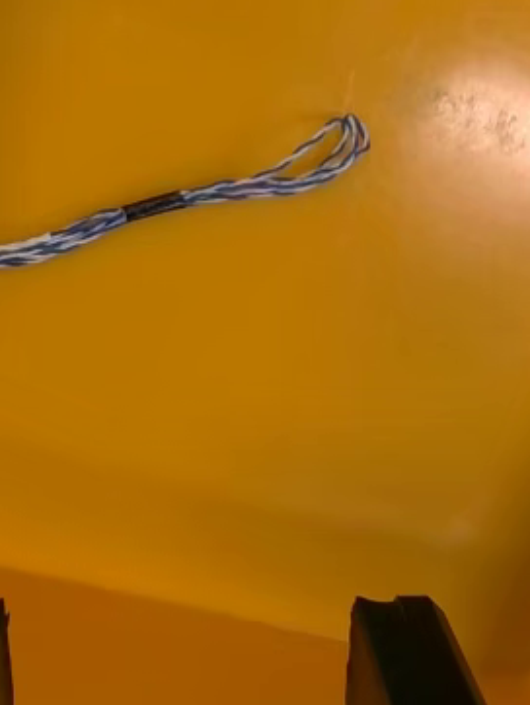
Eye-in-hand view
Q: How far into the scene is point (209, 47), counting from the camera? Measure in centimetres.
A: around 23.3 centimetres
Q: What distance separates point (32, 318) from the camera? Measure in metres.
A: around 0.249 metres
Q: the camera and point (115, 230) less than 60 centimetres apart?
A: yep
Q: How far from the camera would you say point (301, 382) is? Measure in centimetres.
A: around 28.0 centimetres
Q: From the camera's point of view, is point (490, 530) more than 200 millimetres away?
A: yep
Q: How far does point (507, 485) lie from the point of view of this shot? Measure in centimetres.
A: around 31.6 centimetres
